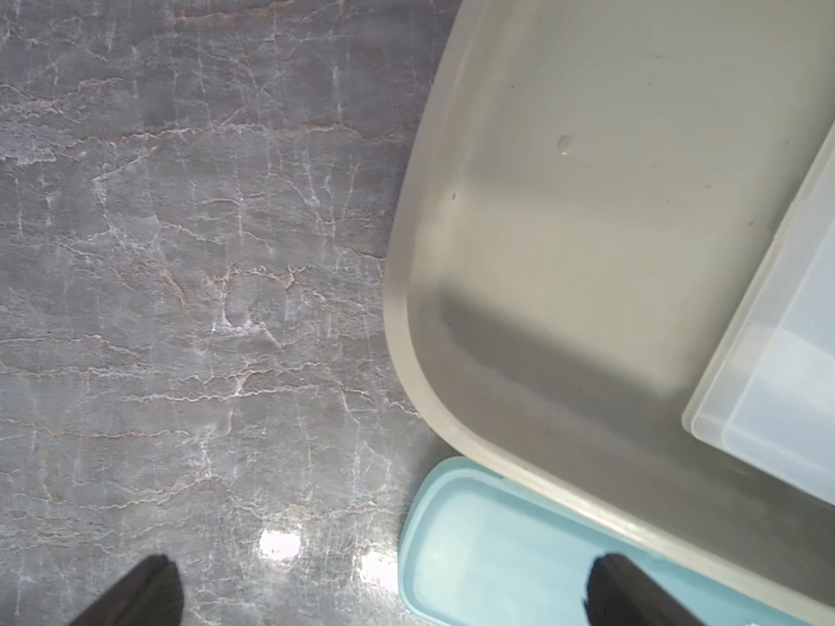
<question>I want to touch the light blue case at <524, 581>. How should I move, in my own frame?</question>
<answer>right by 7.2cm, down by 10.8cm and forward by 7.5cm</answer>
